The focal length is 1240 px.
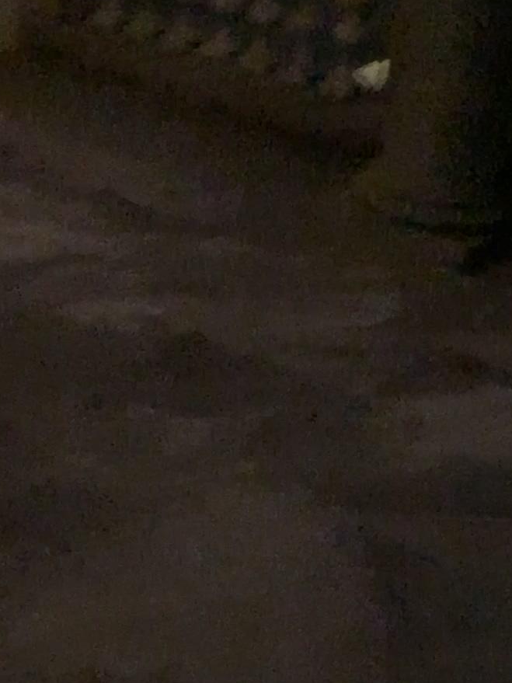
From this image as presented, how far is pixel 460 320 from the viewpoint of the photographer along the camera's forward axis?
3.77m

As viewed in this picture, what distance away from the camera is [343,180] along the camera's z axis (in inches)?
188

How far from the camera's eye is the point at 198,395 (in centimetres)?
314

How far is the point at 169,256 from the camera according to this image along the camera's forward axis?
3.93 metres

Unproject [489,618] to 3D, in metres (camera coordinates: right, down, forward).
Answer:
(0.46, 0.54, 2.48)

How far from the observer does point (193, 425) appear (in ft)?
9.83

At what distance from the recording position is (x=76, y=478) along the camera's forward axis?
8.92 ft

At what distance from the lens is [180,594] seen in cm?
241

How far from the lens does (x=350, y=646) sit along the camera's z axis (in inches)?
92.1

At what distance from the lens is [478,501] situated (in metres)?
2.87
